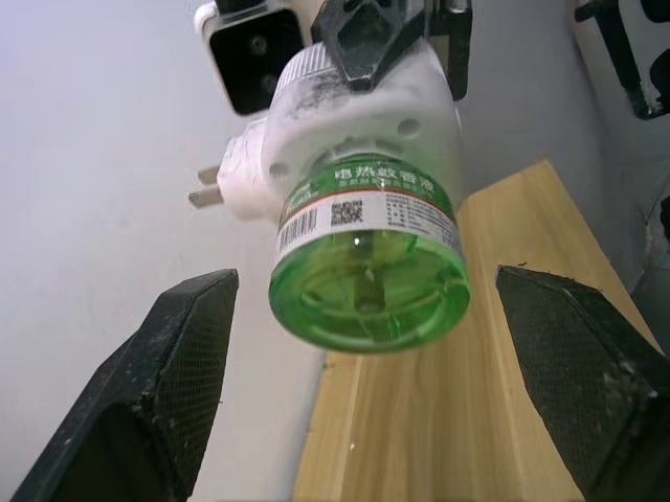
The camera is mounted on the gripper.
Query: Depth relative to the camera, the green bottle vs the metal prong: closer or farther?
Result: closer
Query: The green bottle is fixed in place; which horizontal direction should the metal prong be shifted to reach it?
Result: right
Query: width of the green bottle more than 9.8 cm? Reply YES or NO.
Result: NO
